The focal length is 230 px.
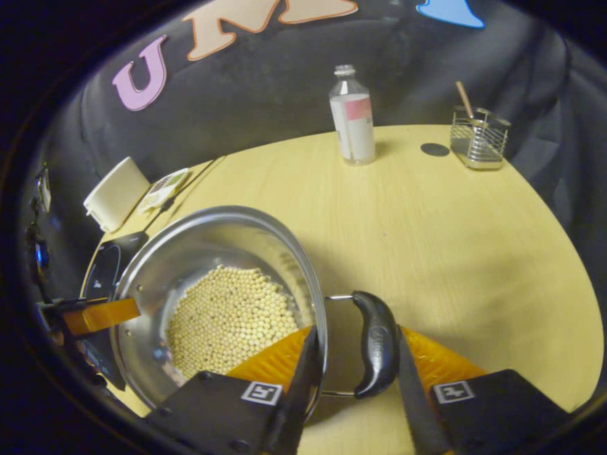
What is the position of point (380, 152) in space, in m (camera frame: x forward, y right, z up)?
(0.364, 0.134, 0.160)

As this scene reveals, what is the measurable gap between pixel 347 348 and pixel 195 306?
18.7cm

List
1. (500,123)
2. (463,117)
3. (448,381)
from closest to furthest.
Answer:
1. (448,381)
2. (500,123)
3. (463,117)

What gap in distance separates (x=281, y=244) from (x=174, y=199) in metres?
0.449

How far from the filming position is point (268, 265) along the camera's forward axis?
0.219 meters

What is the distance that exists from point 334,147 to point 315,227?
234mm

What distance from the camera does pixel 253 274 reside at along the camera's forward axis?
23.2cm

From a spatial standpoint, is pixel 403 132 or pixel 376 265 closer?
pixel 376 265

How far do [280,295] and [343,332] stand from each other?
0.073 metres

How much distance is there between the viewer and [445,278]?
17.5 centimetres

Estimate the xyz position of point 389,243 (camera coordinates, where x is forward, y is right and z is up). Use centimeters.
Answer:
(22.7, 9.4, -1.9)

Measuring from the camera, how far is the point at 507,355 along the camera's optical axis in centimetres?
9.5

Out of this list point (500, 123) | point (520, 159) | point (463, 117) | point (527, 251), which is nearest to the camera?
point (527, 251)

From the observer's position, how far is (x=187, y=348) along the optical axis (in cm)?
19.4

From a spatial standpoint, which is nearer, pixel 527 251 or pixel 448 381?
pixel 448 381

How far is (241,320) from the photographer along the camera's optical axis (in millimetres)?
204

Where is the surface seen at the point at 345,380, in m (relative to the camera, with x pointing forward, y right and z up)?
(0.142, 0.026, -0.148)

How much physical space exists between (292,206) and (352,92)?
0.692 feet

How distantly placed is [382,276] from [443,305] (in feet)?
0.229

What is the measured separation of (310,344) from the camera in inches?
4.41

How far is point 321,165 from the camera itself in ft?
1.247

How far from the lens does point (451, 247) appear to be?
0.196 metres
